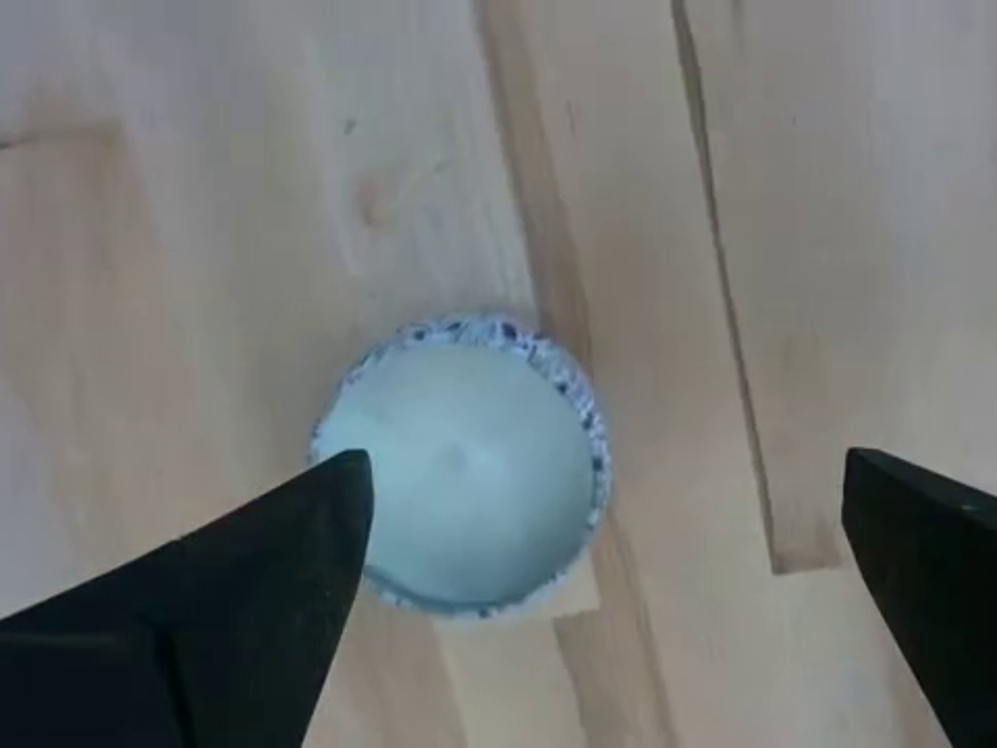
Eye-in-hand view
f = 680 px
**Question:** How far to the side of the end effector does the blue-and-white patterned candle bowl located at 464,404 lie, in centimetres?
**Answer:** That's 3.0 centimetres left.

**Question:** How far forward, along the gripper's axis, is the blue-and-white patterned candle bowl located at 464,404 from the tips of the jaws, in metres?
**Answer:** Around 0.033 metres forward.

